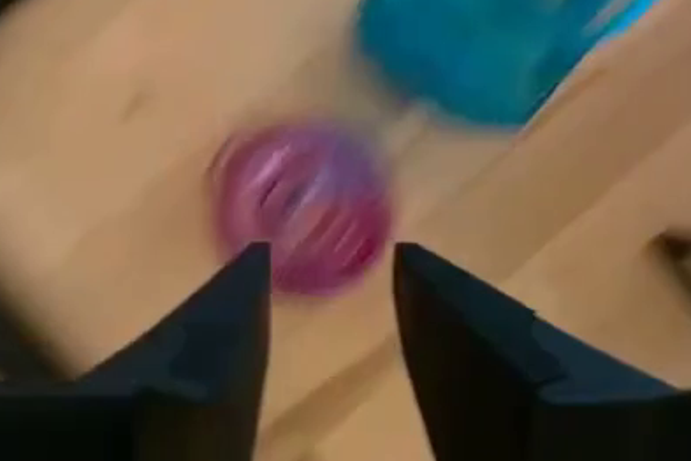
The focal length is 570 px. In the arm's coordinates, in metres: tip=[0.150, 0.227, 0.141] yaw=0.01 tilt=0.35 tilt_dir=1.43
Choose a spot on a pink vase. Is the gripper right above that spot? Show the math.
Pink vase: at (301, 203)
Spot straight below the gripper: (284, 207)
Gap right in the image: about 0.008 m
Gap up in the image: about 0.002 m
Image right, in the arm's axes = (cos(yaw), sin(yaw)) = (cos(0.01), sin(0.01)) = (1.000, 0.010)
Image up, in the arm's axes = (-sin(yaw), cos(yaw)) = (-0.010, 1.000)
Move = gap right * image right + gap up * image up = 0.008 * (1.000, 0.010) + 0.002 * (-0.010, 1.000) = (0.008, 0.002) m
Target = tip + move = (0.150, 0.227) + (0.008, 0.002) = (0.158, 0.229) m
Distance to move = sqrt(0.008^2 + 0.002^2) = 0.008 m
Lined up (within 0.02 m)? 0.008 < 0.02, so yes
